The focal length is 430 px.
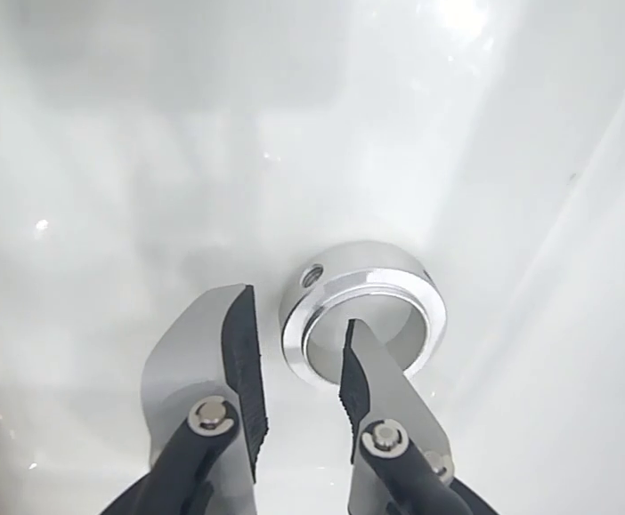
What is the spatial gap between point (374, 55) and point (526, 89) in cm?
3.9

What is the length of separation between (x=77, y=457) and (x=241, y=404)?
0.109 m

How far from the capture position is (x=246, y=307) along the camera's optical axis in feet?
0.392

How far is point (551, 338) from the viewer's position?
155 millimetres

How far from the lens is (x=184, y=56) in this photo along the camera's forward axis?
3.79 inches

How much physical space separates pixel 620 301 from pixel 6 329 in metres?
0.204

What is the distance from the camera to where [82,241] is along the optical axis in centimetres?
11.3

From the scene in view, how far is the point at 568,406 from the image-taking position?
0.591 feet

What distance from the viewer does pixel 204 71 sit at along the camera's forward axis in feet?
0.322

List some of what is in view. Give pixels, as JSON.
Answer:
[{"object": "shiny silver metal ring", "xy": [361, 258]}, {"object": "clear tray", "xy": [102, 124]}]

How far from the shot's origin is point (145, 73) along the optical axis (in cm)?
9.7

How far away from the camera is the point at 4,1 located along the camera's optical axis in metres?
0.086

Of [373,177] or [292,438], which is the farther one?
[292,438]

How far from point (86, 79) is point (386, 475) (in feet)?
0.337

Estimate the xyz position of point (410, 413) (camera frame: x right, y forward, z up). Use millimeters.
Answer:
(23, 95, -36)

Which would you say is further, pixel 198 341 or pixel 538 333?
pixel 538 333

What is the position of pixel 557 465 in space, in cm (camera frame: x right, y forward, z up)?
(12.8, 20.6, -10.7)
